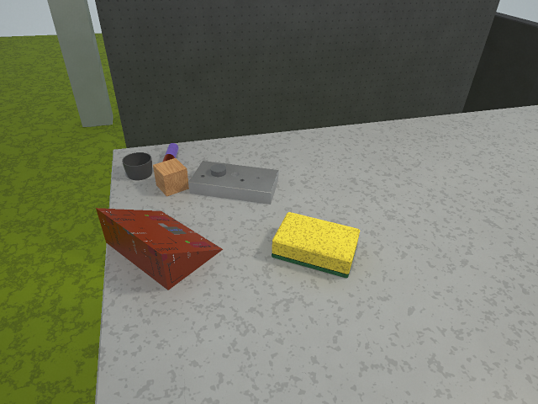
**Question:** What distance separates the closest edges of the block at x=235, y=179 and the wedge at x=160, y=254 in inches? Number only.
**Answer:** 2.2

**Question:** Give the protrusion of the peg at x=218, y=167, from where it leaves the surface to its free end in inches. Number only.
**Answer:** 0.4

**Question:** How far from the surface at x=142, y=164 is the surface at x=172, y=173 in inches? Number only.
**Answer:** 4.1

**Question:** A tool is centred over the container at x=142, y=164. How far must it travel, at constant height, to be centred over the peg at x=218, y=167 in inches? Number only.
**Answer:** 5.3

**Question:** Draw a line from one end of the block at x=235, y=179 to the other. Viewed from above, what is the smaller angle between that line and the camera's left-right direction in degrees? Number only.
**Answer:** 11

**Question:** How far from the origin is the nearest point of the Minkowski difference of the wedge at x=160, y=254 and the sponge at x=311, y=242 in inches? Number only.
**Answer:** 2.5

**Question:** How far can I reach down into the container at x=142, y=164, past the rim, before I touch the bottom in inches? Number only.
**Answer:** 1.0

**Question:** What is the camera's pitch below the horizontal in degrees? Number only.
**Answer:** 36

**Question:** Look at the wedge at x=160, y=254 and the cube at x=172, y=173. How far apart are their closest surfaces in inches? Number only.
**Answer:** 1.4

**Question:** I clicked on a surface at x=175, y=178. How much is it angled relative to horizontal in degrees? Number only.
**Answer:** 90

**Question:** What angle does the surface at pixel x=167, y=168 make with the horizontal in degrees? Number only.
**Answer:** 1

